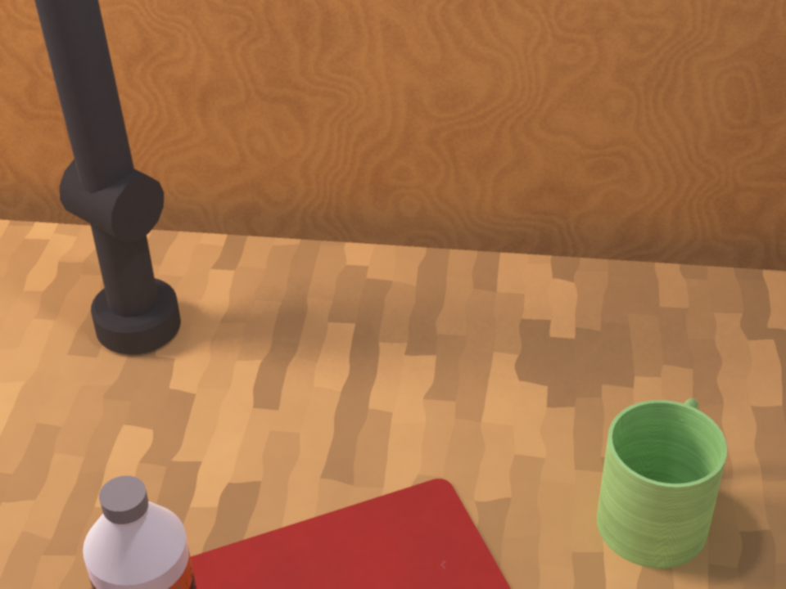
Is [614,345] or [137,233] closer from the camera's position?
[137,233]

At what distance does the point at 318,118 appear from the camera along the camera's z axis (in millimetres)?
1229

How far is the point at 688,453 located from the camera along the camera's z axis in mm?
984

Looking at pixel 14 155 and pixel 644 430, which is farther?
pixel 14 155

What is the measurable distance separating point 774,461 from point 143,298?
56.9 cm

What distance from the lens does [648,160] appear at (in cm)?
121.3

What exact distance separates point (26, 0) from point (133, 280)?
29.9 centimetres

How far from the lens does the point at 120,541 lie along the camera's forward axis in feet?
2.65

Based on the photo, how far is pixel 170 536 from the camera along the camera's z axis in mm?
826

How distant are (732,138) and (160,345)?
0.57 metres

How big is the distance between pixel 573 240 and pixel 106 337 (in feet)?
1.58

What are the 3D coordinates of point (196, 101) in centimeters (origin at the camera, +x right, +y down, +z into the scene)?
(-19.4, -19.2, 123.3)

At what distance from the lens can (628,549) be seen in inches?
37.70

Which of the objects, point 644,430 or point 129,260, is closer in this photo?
point 644,430

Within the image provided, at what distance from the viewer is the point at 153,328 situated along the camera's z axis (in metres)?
1.13

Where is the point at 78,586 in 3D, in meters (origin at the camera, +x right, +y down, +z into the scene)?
(-0.242, 0.224, 0.957)

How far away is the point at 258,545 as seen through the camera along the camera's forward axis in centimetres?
98.1
